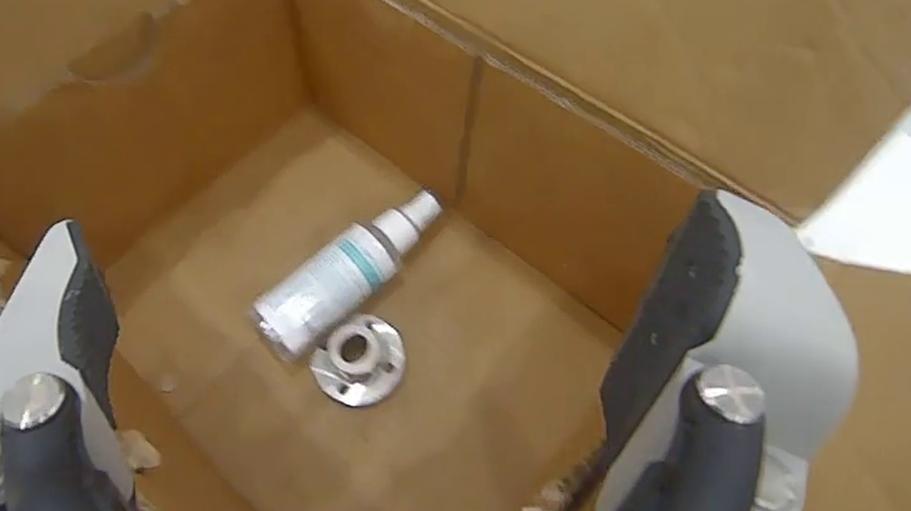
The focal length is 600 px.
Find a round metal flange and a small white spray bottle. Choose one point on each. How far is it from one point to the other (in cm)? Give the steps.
Round metal flange: pixel (356, 360), depth: about 36.1 cm
Small white spray bottle: pixel (342, 279), depth: about 36.0 cm
Difference in the image plane: about 4.9 cm
Depth difference = 36.1 - 36.0 = 0.1 cm
Distance = sqrt(difference in the image plane^2 + depth difference^2) = sqrt(4.9^2 + 0.1^2) = 4.9 cm
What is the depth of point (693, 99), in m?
0.232
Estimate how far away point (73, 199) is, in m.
0.346
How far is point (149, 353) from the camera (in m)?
0.377
